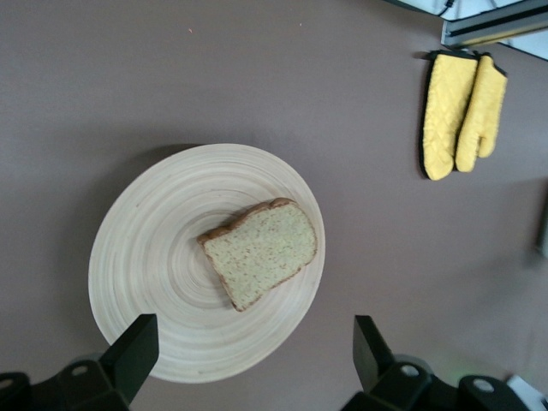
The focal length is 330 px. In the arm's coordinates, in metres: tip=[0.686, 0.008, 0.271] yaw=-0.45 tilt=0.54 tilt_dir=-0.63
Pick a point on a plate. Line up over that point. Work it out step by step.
Plate: at (149, 265)
Going straight down, the gripper lands at: (155, 232)
Error right in the picture: about -0.010 m
Error up in the picture: about -0.041 m
Picture right, in the arm's axes = (cos(yaw), sin(yaw)) = (cos(-0.45), sin(-0.45)) = (0.900, -0.435)
Picture up, in the arm's axes = (-sin(yaw), cos(yaw)) = (0.435, 0.900)
Move = error right * picture right + error up * picture up = -0.010 * (0.900, -0.435) + (-0.041) * (0.435, 0.900) = (-0.027, -0.033) m
Goal = tip + move = (0.686, 0.008) + (-0.027, -0.033) = (0.659, -0.025) m
Length of the move = sqrt((-0.027)^2 + (-0.033)^2) = 0.043 m
Lined up before the move (within 0.02 m)? 0.043 >= 0.02, so no
